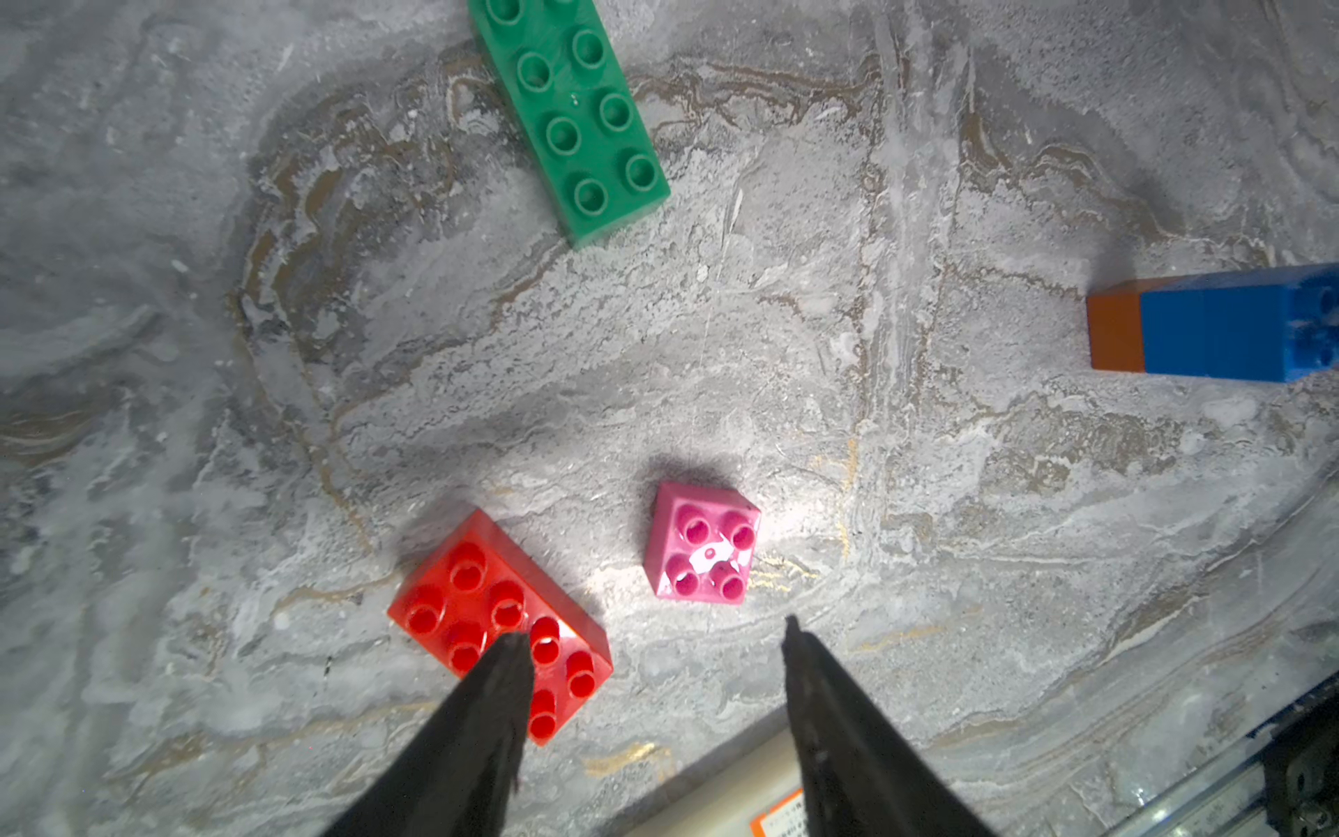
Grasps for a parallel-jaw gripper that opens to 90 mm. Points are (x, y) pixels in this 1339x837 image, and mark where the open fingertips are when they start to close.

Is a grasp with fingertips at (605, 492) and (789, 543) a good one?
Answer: Yes

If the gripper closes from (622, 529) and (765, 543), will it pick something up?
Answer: Yes

